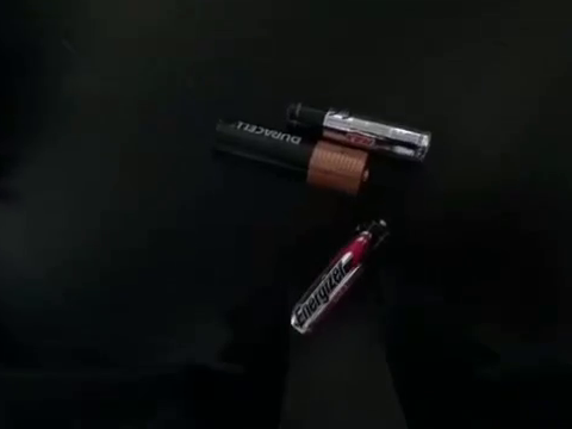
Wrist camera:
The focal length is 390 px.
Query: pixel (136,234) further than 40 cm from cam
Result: Nope
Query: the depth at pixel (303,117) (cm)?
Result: 12.2 cm
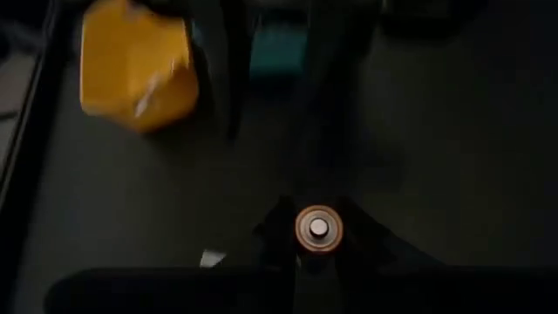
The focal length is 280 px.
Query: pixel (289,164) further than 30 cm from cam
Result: Nope
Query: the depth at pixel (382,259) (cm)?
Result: 6.0 cm
